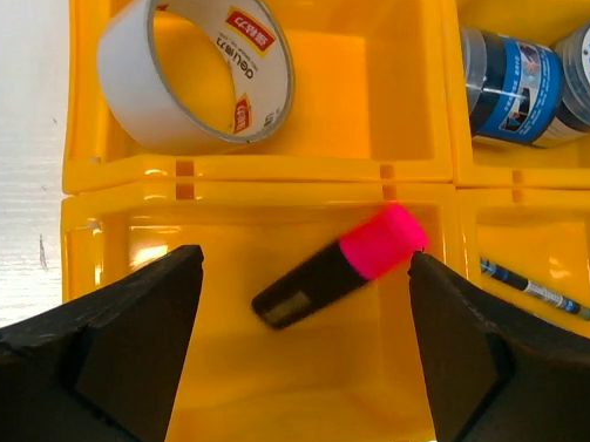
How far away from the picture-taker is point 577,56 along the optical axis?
0.813 ft

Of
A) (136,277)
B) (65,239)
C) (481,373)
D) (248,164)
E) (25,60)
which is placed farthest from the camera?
(25,60)

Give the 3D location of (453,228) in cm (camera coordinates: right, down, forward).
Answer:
(7.4, 0.3, 21.0)

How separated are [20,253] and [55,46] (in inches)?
4.46

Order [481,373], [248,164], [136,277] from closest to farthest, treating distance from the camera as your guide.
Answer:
[481,373] → [136,277] → [248,164]

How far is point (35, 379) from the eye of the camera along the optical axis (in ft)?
0.22

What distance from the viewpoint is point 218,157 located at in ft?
0.62

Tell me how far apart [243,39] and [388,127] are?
9.4 cm

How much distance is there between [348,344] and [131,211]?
0.480 ft

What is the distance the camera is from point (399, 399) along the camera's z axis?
0.24 meters

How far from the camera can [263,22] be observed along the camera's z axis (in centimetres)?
23.7

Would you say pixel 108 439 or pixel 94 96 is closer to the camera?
pixel 108 439

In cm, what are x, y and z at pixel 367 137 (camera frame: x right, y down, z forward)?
(4.6, -5.2, 28.7)

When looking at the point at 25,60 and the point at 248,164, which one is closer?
the point at 248,164

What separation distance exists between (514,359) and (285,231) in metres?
0.20

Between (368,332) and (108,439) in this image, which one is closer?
(108,439)

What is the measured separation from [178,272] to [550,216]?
23.9cm

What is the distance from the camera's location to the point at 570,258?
31.2 centimetres

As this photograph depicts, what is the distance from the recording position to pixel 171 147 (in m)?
0.21

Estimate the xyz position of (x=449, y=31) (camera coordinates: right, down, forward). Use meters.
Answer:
(0.077, -0.095, 0.222)

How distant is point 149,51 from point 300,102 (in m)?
0.11

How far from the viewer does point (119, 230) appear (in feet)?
0.73

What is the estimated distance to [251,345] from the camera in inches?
10.19
